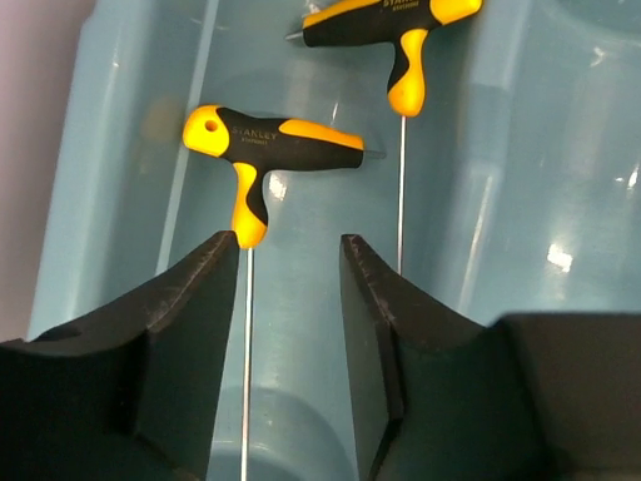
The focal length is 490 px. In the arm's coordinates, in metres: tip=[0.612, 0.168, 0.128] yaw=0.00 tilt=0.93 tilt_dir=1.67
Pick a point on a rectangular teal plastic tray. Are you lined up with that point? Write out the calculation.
Rectangular teal plastic tray: pixel (557, 173)
Where the gripper would land, going straight down: (313, 232)
Error right in the image ≈ 0.103 m
Error up in the image ≈ 0.026 m
Image right, in the arm's axes = (cos(yaw), sin(yaw)) = (cos(0.00), sin(0.00)) = (1.000, 0.000)
Image up, in the arm's axes = (-sin(yaw), cos(yaw)) = (0.000, 1.000)
Move = error right · image right + error up · image up = 0.103 · (1.000, 0.000) + 0.026 · (0.000, 1.000) = (0.103, 0.026) m
Target = tip + move = (0.612, 0.168) + (0.103, 0.026) = (0.715, 0.194) m
Length of the move = √(0.103² + 0.026²) = 0.106 m
Lined up (within 0.02 m)? 0.106 ≥ 0.02, so no
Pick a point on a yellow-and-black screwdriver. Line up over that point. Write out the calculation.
Yellow-and-black screwdriver: pixel (399, 16)
Where the gripper would land, going straight down: (313, 232)
Error right in the image ≈ 0.037 m
Error up in the image ≈ 0.085 m
Image right, in the arm's axes = (cos(yaw), sin(yaw)) = (cos(0.00), sin(0.00)) = (1.000, 0.000)
Image up, in the arm's axes = (-sin(yaw), cos(yaw)) = (0.000, 1.000)
Move = error right · image right + error up · image up = 0.037 · (1.000, 0.000) + 0.085 · (0.000, 1.000) = (0.037, 0.085) m
Target = tip + move = (0.612, 0.168) + (0.037, 0.085) = (0.649, 0.253) m
Length of the move = √(0.037² + 0.085²) = 0.093 m
Lined up before moving (within 0.02 m)? 0.093 ≥ 0.02, so no
